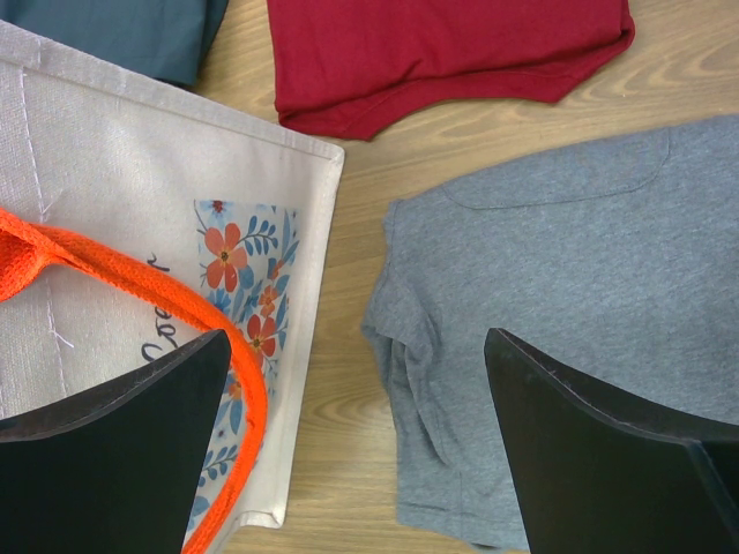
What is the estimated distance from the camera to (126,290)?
191mm

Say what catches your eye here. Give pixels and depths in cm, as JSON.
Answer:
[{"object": "bag", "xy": [139, 231], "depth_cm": 21.1}]

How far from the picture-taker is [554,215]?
0.31 meters

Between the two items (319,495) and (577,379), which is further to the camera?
(319,495)

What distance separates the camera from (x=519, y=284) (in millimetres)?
311

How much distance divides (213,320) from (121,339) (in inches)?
1.83

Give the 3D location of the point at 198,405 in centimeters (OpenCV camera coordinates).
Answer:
(-4.7, 3.4, 12.2)

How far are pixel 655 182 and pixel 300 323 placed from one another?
27.7cm

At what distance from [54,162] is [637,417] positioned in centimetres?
20.8

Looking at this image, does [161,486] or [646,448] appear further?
[161,486]

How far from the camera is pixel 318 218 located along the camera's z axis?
14.85 inches

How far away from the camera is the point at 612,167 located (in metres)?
0.29

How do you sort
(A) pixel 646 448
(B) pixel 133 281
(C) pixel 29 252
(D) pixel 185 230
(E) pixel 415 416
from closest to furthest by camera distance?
(A) pixel 646 448 < (C) pixel 29 252 < (B) pixel 133 281 < (D) pixel 185 230 < (E) pixel 415 416

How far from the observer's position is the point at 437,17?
0.34 meters

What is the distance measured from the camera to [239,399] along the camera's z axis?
1.057 feet

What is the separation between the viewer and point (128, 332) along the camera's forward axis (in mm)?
205

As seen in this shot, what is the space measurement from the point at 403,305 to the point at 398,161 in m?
0.12

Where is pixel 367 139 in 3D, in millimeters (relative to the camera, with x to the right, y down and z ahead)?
(-4, -115, 372)
